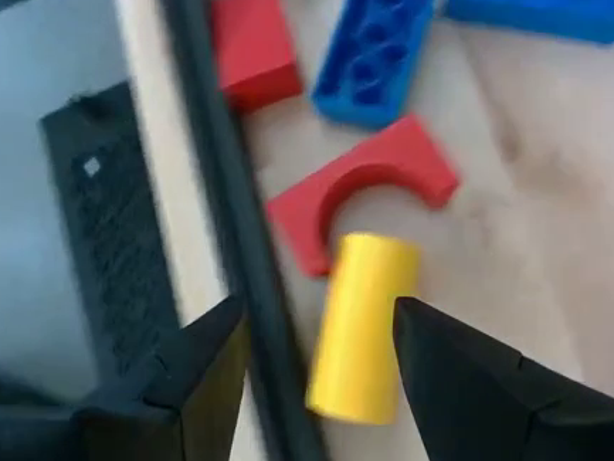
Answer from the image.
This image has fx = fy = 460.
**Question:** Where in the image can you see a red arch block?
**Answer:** (366, 155)

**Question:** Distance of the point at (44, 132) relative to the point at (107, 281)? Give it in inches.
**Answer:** 8

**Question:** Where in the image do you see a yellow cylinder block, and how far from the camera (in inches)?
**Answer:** (363, 325), 6 in

